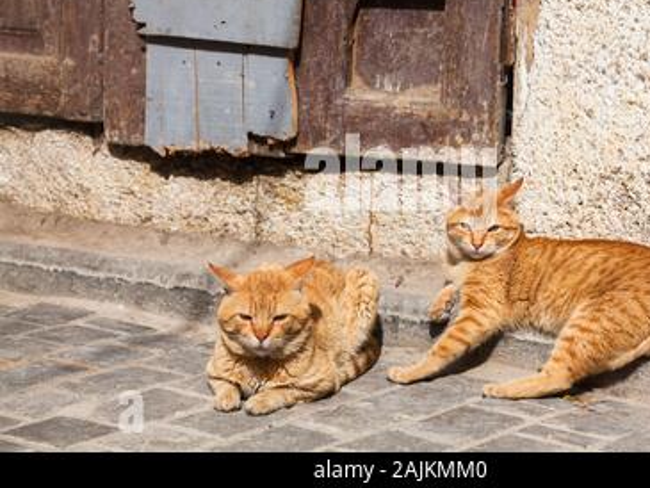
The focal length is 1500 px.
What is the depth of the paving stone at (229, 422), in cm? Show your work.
Endpoints: (174, 422), (271, 425)
Real size ≈ 33.9 cm
Size in pixels = √((271 - 174)² + (425 - 422)²) = 97 px
Depth = focal length × real size / size in pixels = 1500 × 33.9 / 97 = 524.2 cm
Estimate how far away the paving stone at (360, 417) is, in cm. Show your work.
Endpoints: (301, 419), (407, 419)
Real size ≈ 37.7 cm
Size in pixels = 407 - 301 = 106 px
Depth = focal length × real size / size in pixels = 1500 × 37.7 / 106 = 533.5 cm
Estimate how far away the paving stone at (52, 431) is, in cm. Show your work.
Endpoints: (4, 431), (113, 431)
Real size ≈ 37.1 cm
Size in pixels = 113 - 4 = 109 px
Depth = focal length × real size / size in pixels = 1500 × 37.1 / 109 = 510.6 cm
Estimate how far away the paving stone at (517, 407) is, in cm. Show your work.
Endpoints: (471, 404), (575, 407)
Real size ≈ 37.8 cm
Size in pixels = √((575 - 471)² + (407 - 404)²) = 104 px
Depth = focal length × real size / size in pixels = 1500 × 37.8 / 104 = 545.2 cm
